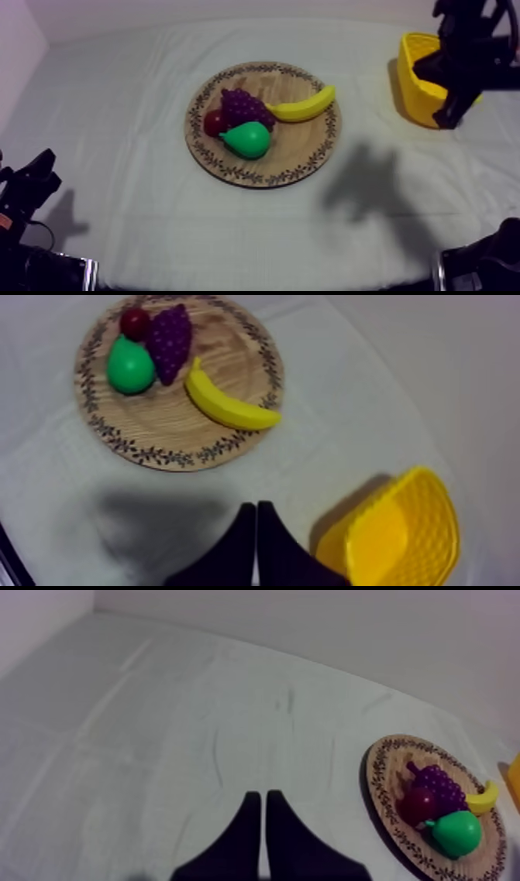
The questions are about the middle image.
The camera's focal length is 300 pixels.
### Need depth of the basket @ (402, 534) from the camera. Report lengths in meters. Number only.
0.460

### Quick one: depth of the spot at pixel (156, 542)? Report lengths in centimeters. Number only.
32.9

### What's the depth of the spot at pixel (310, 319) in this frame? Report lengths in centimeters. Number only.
52.3

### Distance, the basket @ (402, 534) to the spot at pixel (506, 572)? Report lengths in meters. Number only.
0.431

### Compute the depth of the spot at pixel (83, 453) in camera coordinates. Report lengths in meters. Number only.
0.323

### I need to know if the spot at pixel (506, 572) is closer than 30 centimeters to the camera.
no

